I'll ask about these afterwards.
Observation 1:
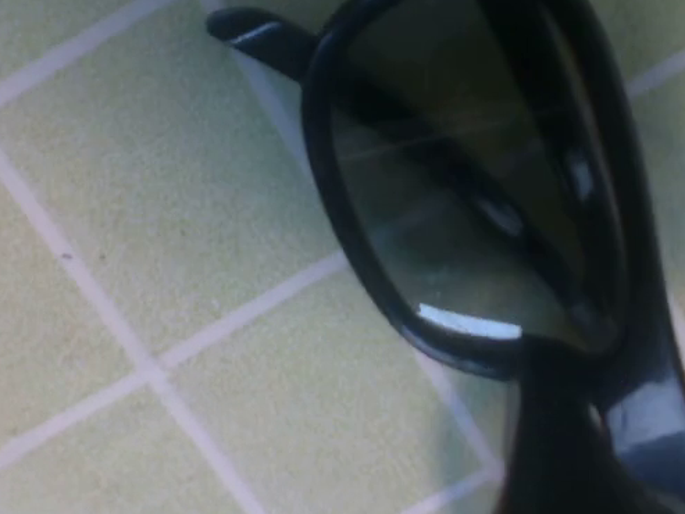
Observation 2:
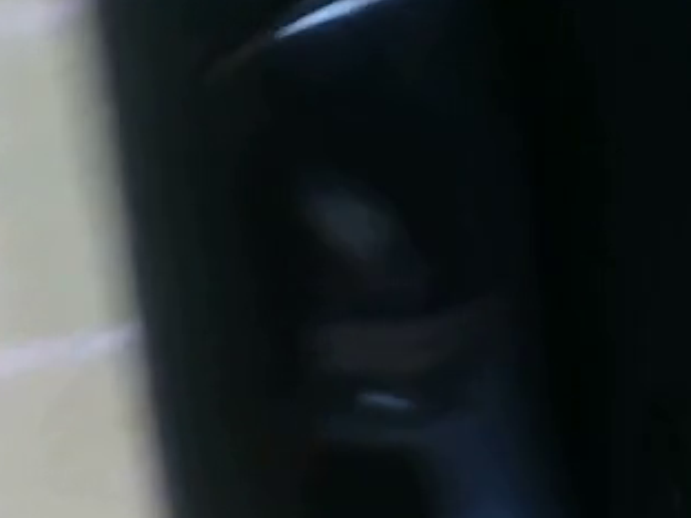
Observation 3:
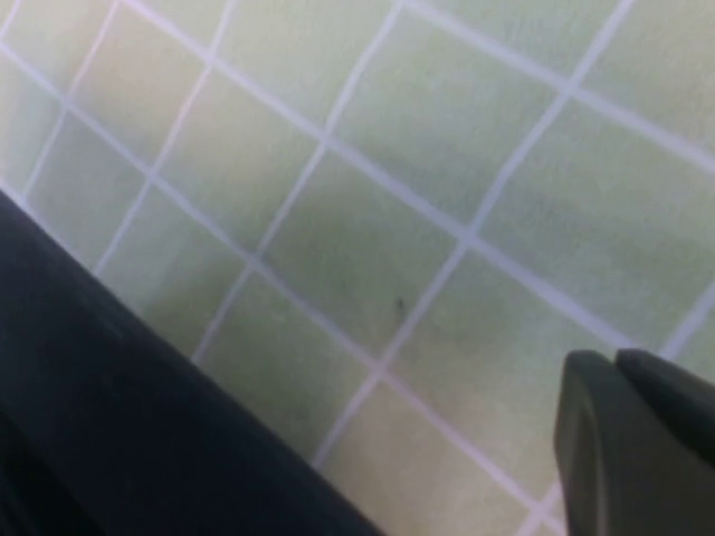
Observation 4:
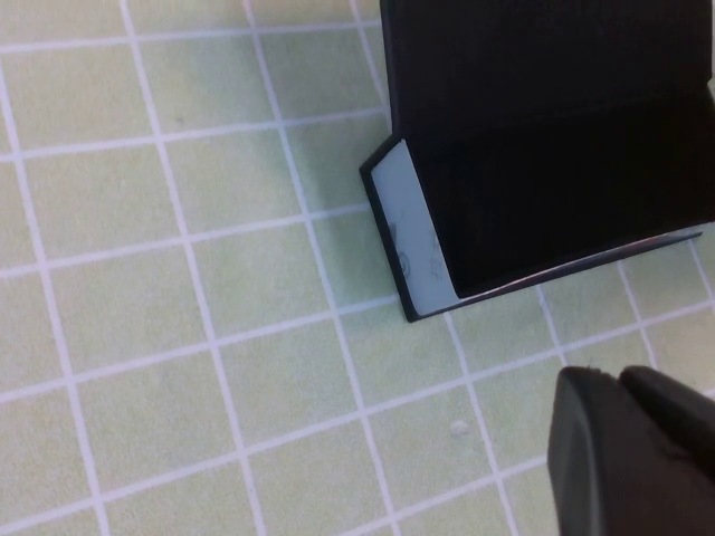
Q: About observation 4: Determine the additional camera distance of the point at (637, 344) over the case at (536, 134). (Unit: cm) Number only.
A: 4.5
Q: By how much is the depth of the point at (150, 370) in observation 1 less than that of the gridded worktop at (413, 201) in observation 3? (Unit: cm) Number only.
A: 4.9
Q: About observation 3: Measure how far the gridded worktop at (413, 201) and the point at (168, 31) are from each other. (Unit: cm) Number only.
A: 11.5
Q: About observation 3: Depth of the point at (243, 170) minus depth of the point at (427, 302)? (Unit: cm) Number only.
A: 3.3
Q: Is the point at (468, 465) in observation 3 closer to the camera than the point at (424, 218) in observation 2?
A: Yes
